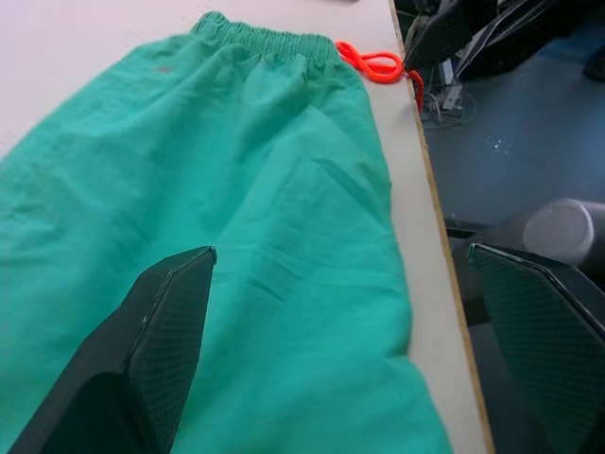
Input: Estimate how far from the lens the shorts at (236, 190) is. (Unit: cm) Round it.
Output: 20 cm
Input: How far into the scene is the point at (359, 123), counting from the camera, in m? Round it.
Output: 0.24 m
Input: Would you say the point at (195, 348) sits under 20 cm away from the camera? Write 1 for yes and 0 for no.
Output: 1
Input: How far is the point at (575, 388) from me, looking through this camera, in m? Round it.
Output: 0.06 m
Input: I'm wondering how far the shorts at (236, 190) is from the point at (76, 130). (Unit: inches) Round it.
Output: 3 in
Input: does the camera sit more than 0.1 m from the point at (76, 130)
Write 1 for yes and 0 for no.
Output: 1
